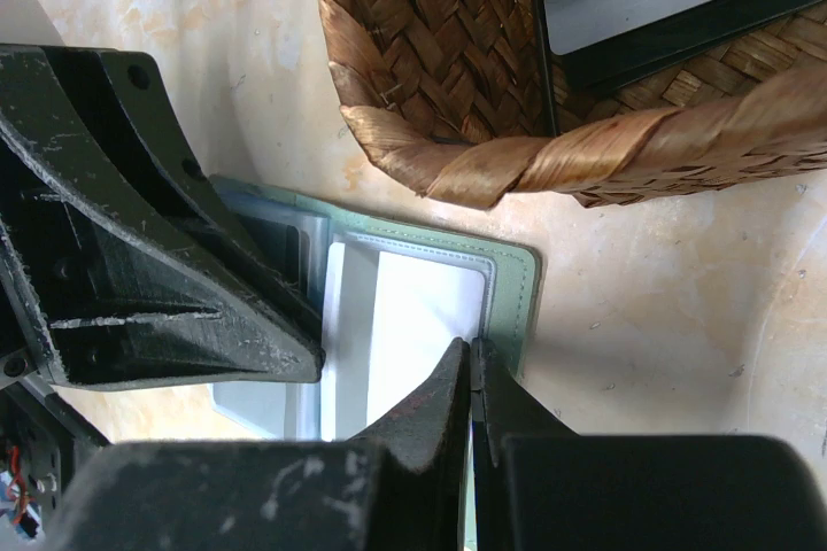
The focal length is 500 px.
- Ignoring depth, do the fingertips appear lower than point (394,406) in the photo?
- no
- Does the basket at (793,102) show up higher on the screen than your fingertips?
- yes
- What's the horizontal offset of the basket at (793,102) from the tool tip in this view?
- 29 mm right
